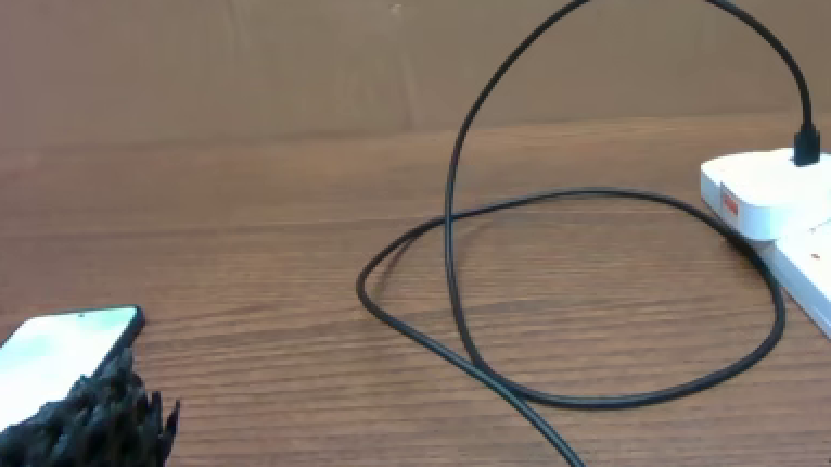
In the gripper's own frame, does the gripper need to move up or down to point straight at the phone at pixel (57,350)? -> Down.
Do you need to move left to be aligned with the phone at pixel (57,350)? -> Yes
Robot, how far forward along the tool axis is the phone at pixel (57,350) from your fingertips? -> About 0.240 meters.
